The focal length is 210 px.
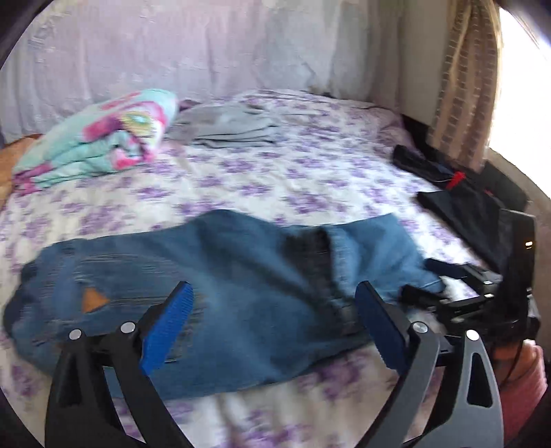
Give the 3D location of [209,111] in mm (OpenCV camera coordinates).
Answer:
(-181, -324, 518)

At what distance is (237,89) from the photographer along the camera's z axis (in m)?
0.660

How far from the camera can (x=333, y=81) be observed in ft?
2.322

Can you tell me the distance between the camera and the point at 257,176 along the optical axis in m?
0.376

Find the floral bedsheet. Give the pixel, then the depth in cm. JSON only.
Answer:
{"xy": [276, 183], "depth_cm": 36.6}

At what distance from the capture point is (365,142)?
69.2cm

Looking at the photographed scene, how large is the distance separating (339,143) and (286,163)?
0.305m

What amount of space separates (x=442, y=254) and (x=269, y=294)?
29.3 cm

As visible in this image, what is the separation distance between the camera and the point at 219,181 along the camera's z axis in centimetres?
34.9

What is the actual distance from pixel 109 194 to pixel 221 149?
27.8 cm

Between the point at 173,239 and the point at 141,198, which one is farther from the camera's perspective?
the point at 141,198

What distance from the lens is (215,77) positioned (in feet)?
2.015

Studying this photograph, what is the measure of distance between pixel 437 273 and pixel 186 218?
0.328 meters

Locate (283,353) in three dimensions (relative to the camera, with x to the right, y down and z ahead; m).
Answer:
(0.008, 0.096, 0.139)

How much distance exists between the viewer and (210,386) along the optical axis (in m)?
0.103

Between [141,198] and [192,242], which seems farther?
[141,198]

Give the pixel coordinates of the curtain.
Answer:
(465, 83)

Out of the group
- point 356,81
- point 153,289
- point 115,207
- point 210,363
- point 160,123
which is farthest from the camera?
point 356,81

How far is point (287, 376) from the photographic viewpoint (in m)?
0.127
